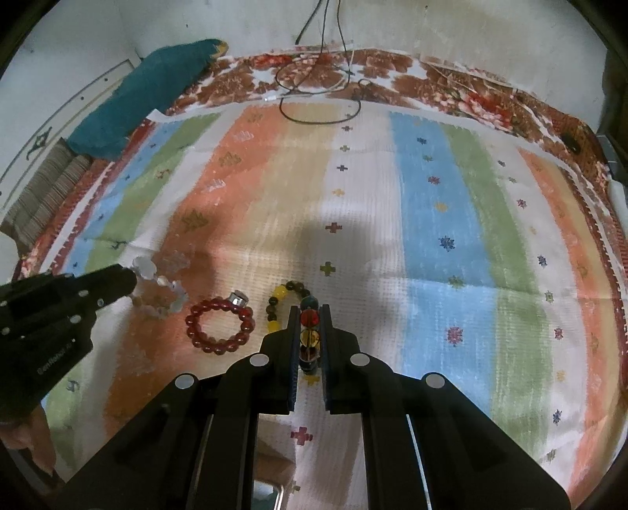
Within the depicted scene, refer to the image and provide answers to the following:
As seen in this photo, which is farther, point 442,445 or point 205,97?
point 205,97

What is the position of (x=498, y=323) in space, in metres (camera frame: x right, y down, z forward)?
(0.208, 0.075, 0.206)

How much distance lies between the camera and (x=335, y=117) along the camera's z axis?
0.42m

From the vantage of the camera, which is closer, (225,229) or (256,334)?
(256,334)

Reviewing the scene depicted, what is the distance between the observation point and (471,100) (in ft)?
1.52

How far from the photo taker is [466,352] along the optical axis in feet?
0.64

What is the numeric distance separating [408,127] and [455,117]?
17.6 centimetres

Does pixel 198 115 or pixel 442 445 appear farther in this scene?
pixel 198 115

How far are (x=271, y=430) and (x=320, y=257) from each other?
7.35 inches

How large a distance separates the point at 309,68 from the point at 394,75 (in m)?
0.25

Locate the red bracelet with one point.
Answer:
(220,324)

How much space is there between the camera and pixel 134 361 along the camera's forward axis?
0.20 meters

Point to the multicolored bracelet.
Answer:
(310,316)

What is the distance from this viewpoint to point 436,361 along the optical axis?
7.72 inches

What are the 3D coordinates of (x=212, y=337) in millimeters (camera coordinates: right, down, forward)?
(-103, 83, 224)

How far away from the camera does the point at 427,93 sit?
1.573 ft

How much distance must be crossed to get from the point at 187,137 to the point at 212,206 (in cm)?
26.6

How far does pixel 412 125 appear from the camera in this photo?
0.40 m

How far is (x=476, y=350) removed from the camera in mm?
196
